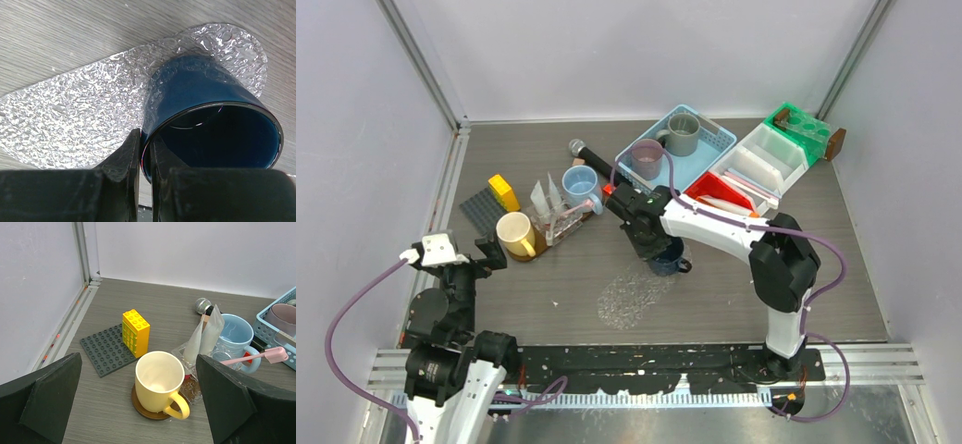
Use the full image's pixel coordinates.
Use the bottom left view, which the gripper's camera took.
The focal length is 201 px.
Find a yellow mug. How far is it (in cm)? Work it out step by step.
Location: (160, 379)
Endpoints: (155, 351), (163, 413)
Apparent span = sqrt((163 - 155)^2 + (413 - 351)^2) = 63 px
True span: about 11.4 cm
Depth = focal length * true span / apparent span = 201 * 11.4 / 63 = 36.4 cm
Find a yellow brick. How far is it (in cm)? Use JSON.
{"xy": [136, 330], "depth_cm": 42.7}
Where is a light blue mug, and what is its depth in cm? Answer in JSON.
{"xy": [234, 335], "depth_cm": 47.9}
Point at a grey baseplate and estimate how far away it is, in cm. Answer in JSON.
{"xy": [107, 349], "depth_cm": 50.4}
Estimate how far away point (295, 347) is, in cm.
45.7
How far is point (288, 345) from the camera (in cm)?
47.1
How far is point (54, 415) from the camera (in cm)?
10.4
